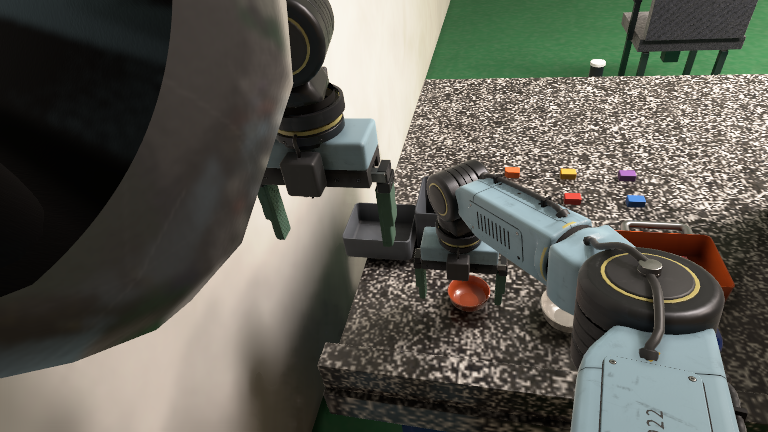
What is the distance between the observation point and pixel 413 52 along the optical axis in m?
3.126

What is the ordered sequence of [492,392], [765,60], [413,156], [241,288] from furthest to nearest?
[765,60] → [413,156] → [241,288] → [492,392]

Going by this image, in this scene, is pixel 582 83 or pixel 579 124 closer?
pixel 579 124

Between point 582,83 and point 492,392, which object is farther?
point 582,83

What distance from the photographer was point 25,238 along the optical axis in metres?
0.037

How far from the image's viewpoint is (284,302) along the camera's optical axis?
4.243 feet

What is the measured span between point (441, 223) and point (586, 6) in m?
5.025

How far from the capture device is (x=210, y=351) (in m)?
0.950

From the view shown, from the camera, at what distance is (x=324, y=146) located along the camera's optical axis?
15.43 inches

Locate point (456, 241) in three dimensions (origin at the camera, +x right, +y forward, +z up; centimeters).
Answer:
(10.0, 62.5, -3.5)

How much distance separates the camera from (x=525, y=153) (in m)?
1.107

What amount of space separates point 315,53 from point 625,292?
0.281 m

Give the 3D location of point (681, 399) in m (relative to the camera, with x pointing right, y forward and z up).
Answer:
(0.165, 0.252, -0.102)

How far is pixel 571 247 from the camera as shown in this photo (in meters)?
0.407

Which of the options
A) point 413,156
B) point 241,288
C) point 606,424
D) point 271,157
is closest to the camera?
point 606,424

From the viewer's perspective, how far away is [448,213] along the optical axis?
58.9 cm

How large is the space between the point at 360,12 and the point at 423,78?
5.993 ft

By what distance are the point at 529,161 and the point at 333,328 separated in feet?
3.333

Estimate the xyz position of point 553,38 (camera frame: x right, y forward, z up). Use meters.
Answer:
(1.531, 4.105, 1.604)

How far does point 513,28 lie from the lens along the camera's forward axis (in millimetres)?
4413

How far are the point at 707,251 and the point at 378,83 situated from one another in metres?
1.712

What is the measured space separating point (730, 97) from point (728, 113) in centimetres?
9.6
